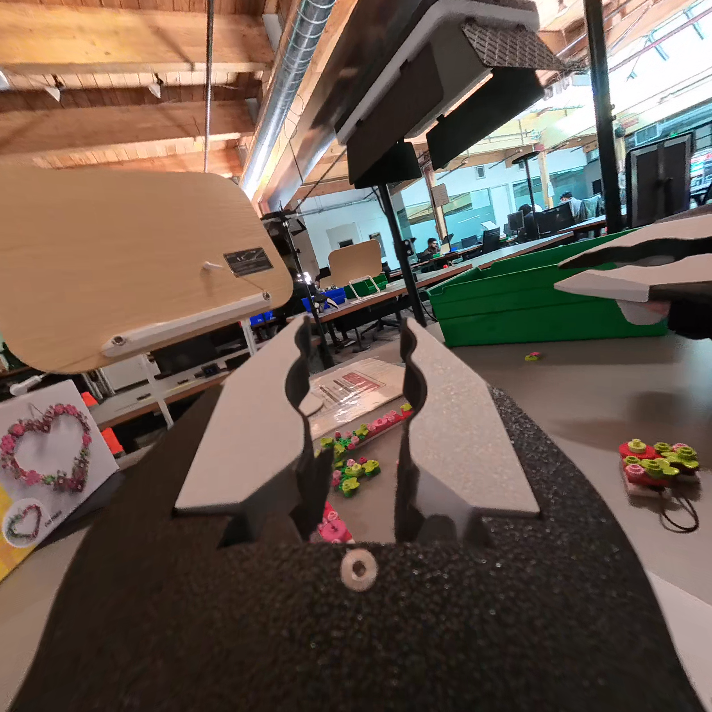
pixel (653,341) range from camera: 34.1 cm
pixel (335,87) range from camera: 320.8 cm
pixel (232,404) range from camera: 8.6 cm
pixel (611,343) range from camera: 36.5 cm
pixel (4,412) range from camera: 32.3 cm
